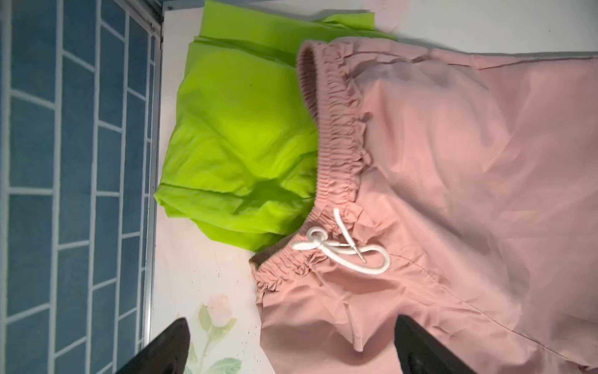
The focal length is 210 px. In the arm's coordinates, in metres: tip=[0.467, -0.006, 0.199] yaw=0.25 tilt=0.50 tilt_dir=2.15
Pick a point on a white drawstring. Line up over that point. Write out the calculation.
White drawstring: at (331, 247)
Spot straight below the gripper: (311, 253)
Gap right in the image ≈ 0.021 m
Gap up in the image ≈ 0.009 m
Image right, in the arm's axes = (cos(yaw), sin(yaw)) = (cos(0.25), sin(0.25)) = (0.969, 0.247)
Image up, in the arm's axes = (-sin(yaw), cos(yaw)) = (-0.247, 0.969)
Move = gap right · image right + gap up · image up = 0.021 · (0.969, 0.247) + 0.009 · (-0.247, 0.969) = (0.018, 0.014) m
Goal = tip + move = (0.467, -0.006) + (0.018, 0.014) = (0.485, 0.008) m
Distance to move = √(0.018² + 0.014²) = 0.023 m
Lined up before moving (within 0.02 m)? 0.023 ≥ 0.02, so no
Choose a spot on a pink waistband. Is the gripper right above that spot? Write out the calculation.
Pink waistband: at (331, 95)
Spot straight below the gripper: (311, 253)
Gap right in the image ≈ 0.020 m
Gap up in the image ≈ 0.136 m
Image right, in the arm's axes = (cos(yaw), sin(yaw)) = (cos(0.25), sin(0.25)) = (0.969, 0.247)
Image up, in the arm's axes = (-sin(yaw), cos(yaw)) = (-0.247, 0.969)
Move = gap right · image right + gap up · image up = 0.020 · (0.969, 0.247) + 0.136 · (-0.247, 0.969) = (-0.014, 0.137) m
Goal = tip + move = (0.467, -0.006) + (-0.014, 0.137) = (0.453, 0.131) m
Distance to move = √((-0.014)² + 0.137²) = 0.138 m
Lined up (within 0.02 m)? 0.138 ≥ 0.02, so no
